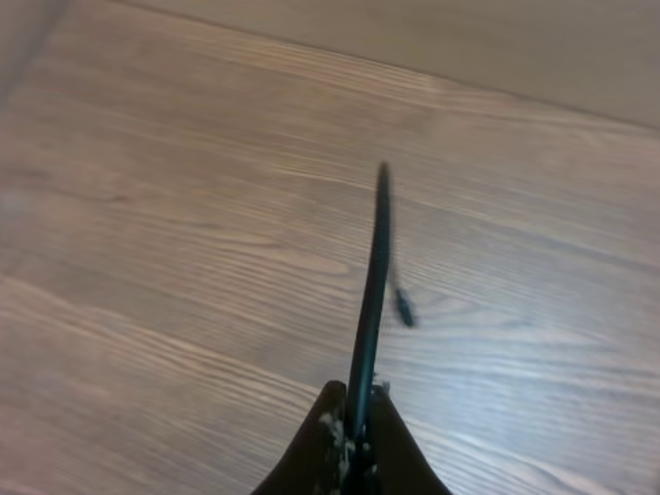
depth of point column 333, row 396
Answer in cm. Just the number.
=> 8.4
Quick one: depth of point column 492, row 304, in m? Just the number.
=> 0.427
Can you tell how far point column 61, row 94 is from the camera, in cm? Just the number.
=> 56.3
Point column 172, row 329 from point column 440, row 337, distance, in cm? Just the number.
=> 26.3
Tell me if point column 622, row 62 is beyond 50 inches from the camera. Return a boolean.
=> False
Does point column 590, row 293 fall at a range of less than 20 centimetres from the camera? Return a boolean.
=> False
